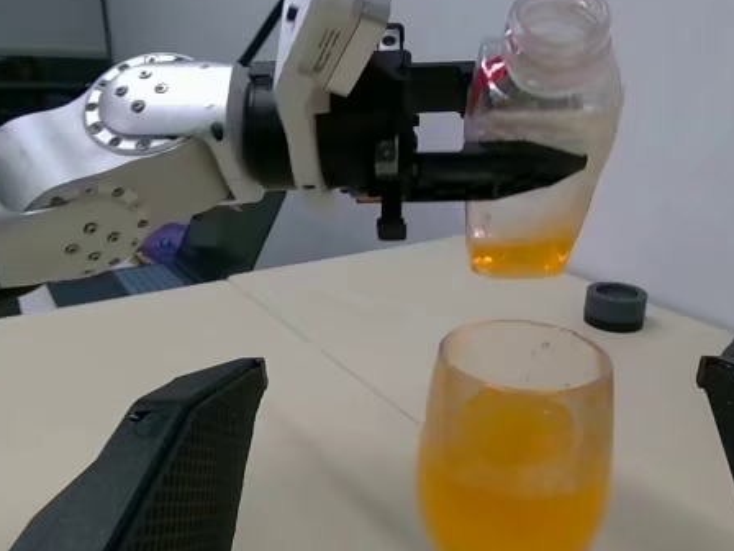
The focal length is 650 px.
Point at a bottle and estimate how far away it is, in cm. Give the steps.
Location: (544, 130)
Opposite edges: (464, 127), (616, 127)
Size in pixels = 616 − 464 = 152 px
Real size ≈ 6.1 cm
Depth = focal length × real size / size in pixels = 650 × 6.1 / 152 = 26.1 cm
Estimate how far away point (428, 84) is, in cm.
27.1
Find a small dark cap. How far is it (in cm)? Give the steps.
Location: (616, 304)
Opposite edges: (586, 303), (644, 311)
Size in pixels = √((644 − 586)² + (311 − 303)²) = 59 px
Real size ≈ 6.2 cm
Depth = focal length × real size / size in pixels = 650 × 6.2 / 59 = 68.3 cm
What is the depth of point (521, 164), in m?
0.260
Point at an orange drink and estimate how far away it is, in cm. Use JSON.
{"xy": [515, 499], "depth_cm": 21.6}
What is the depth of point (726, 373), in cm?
9.6
